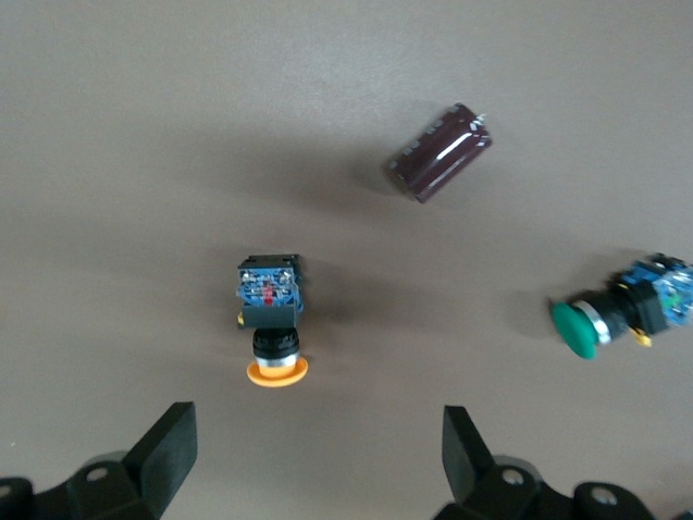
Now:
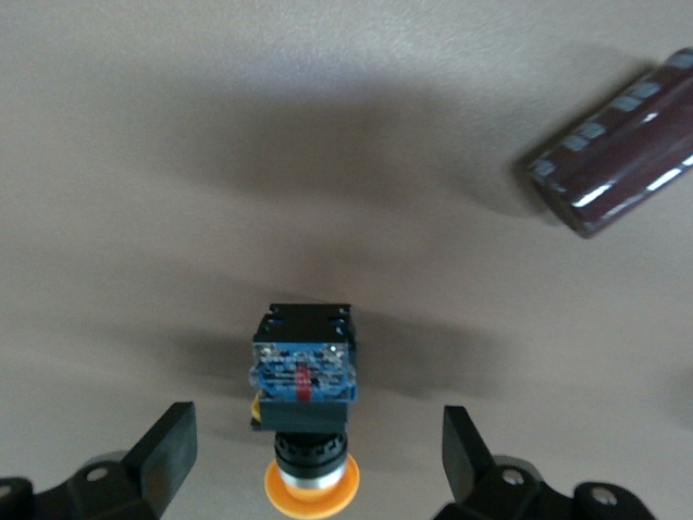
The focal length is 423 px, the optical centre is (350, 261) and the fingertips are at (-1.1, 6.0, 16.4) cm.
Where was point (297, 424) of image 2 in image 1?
[265, 322]
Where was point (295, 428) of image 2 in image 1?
[264, 325]
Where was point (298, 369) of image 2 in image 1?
[264, 285]
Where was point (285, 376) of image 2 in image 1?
[257, 290]
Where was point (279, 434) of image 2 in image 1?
[255, 333]
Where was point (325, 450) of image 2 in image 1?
[283, 341]
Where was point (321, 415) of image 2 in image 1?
[279, 315]
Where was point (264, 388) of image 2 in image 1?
[245, 299]
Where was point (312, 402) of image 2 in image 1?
[273, 306]
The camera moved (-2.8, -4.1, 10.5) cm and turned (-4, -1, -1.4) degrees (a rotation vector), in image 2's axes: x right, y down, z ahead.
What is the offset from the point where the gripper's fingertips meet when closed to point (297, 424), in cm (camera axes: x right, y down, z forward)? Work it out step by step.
Match in image 1: (265, 322)
Lens distortion: small
Corrected for the turn = (265, 322) rotated by (4, 1, 1.4) degrees = (272, 290)
Shift in y = 290 - 424 = -134 px
Pixels from centre = 290 - 261 = 29 px
Depth = (focal length · move down - pixels from centre · move ahead) / shift = (423 · (-4.1) - 29 · 10.5) / (-134) = (-1734.3 - 304.5) / (-134) = -2038.8 / (-134) = 15.2 cm
Right of the camera = (x - centre x) · depth / focal length = (297 - 350) · 15.2 / 423 = -1.9 cm
Down from the camera = (y - centre y) · depth / focal length = (424 - 261) · 15.2 / 423 = 5.9 cm
From the fingertips = (right, down, depth) - fingertips = (-1.9, 5.9, 15.2) - (-1.1, 6.0, 16.4) = (-0.8, -0.1, -1.2) cm
Is that point where the fingertips would close? yes
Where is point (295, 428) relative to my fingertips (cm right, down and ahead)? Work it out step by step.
Match in image 1: (264, 325)
Lens distortion: small
Corrected for the turn = (264, 325) rotated by (4, 1, 1.4) degrees = (271, 293)
Shift in y = 293 - 428 = -135 px
Pixels from centre = 293 - 261 = 32 px
Depth = (focal length · move down - pixels from centre · move ahead) / shift = (423 · (-4.1) - 32 · 10.5) / (-135) = (-1734.3 - 336) / (-135) = -2070.3 / (-135) = 15.3 cm
Right of the camera = (x - centre x) · depth / focal length = (295 - 350) · 15.3 / 423 = -2.0 cm
Down from the camera = (y - centre y) · depth / focal length = (428 - 261) · 15.3 / 423 = 6.0 cm
From the fingertips = (right, down, depth) - fingertips = (-2.0, 6.0, 15.3) - (-1.1, 6.0, 16.4) = (-0.9, 0.0, -1.1) cm
Is that point where the fingertips would close? yes
